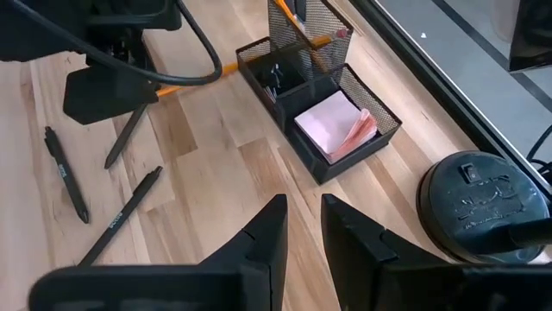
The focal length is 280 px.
Q: By how much should the gripper move forward to bring its tips level with the black pen at column 53, row 142? Roughly is fine. Don't use digits.
A: Two hundred twenty-five millimetres
Q: With respect to the gripper, is the black pen at column 53, row 142 located on the left or on the right?
A: Left
